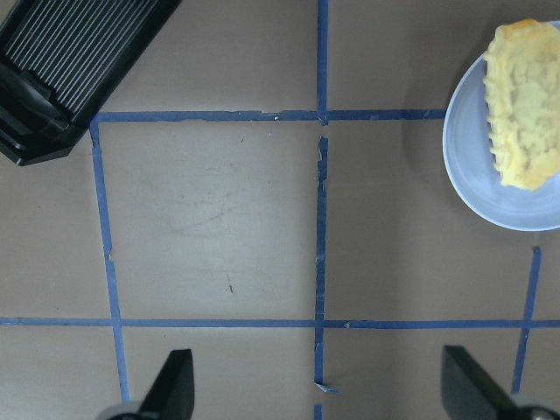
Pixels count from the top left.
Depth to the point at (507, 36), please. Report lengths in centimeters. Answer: The camera is 34.1 centimeters from the point at (507, 36).
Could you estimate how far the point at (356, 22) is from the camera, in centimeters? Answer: About 39.1 centimeters.
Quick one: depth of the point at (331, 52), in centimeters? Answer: It's 39.8 centimeters away.
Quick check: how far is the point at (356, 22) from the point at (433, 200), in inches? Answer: Just about 7.8 inches.
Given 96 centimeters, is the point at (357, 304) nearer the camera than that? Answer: yes
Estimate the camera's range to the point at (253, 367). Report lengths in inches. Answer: Depth: 19.4 inches.
